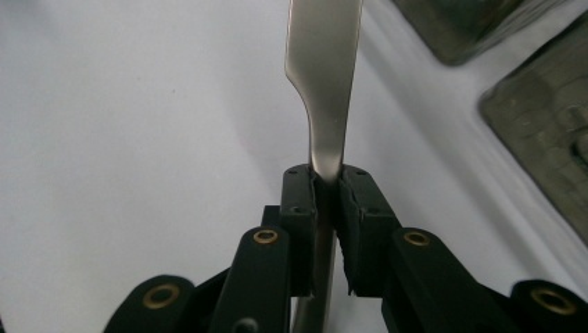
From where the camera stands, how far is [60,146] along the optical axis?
0.164 meters

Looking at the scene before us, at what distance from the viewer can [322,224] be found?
0.094 m

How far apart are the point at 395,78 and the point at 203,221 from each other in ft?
0.403

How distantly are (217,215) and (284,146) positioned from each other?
4.9 centimetres

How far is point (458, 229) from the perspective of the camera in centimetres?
14.1

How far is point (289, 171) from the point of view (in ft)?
0.307

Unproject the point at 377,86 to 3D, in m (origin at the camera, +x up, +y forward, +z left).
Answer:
(0.041, 0.156, -0.044)

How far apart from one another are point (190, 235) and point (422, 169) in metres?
0.119

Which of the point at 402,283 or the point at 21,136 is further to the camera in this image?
the point at 21,136

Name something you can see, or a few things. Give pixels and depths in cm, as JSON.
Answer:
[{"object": "knife", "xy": [323, 77], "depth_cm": 8.4}]

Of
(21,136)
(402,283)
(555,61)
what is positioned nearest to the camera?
(402,283)

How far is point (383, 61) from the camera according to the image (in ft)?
0.521

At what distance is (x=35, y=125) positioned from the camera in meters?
0.167

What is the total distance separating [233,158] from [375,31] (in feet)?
0.335

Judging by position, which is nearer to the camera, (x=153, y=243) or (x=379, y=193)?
(x=379, y=193)

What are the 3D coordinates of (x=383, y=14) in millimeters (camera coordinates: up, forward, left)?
(83, 163, -49)

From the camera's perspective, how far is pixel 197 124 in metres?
0.160

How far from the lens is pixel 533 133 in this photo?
12.8 cm
